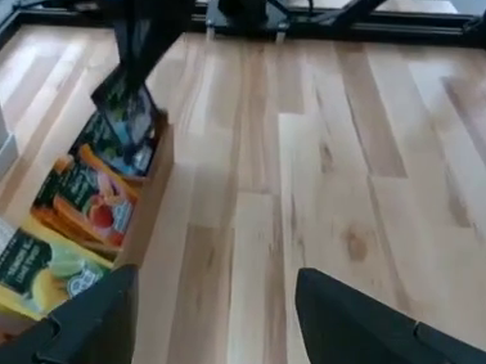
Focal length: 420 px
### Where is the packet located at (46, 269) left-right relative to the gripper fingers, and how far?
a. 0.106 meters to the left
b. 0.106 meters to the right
a.

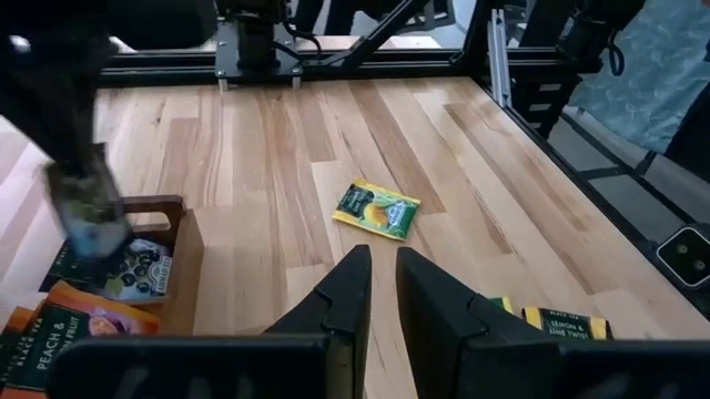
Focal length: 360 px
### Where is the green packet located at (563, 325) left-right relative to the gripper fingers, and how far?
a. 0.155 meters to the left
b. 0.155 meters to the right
b.

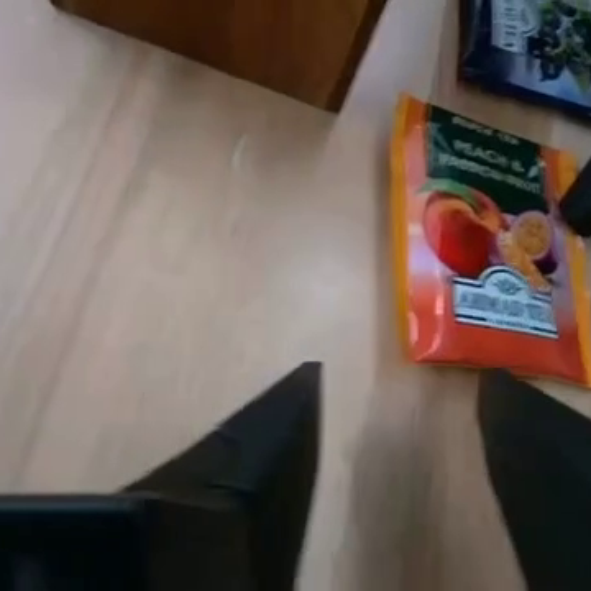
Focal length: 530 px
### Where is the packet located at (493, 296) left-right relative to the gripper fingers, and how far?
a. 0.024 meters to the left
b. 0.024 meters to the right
b.

